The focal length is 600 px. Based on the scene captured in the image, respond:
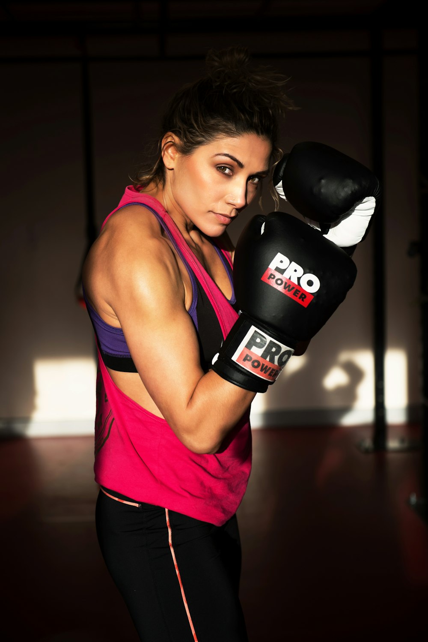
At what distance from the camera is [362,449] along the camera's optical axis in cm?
411

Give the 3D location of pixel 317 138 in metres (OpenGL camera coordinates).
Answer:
(0.78, 1.37, -4.50)

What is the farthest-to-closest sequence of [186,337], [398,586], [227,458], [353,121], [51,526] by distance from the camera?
[353,121] > [51,526] > [398,586] > [227,458] > [186,337]

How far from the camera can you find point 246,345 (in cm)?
105

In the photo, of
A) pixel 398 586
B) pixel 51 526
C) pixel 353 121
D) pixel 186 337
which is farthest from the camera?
pixel 353 121

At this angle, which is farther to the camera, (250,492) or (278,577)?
(250,492)

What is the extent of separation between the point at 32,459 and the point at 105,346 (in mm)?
3268

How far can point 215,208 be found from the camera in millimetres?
1161

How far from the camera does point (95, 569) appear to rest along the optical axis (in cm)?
267

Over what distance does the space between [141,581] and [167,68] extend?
405cm

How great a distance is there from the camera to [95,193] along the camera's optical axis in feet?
14.7

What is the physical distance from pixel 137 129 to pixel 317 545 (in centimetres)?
315

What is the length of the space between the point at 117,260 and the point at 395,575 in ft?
7.08

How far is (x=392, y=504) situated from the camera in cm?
324

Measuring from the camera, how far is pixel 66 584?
2549 millimetres

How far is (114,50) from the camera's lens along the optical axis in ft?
14.5

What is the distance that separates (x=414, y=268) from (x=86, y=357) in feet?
8.66

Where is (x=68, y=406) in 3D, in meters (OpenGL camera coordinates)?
(-1.12, -0.65, -4.61)

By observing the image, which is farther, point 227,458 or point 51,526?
point 51,526

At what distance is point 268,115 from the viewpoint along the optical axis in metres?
1.16

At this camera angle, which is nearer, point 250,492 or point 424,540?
point 424,540

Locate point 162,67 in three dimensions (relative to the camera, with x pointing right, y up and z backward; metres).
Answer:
(-0.38, 1.87, -4.42)

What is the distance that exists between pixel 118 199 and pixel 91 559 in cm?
266
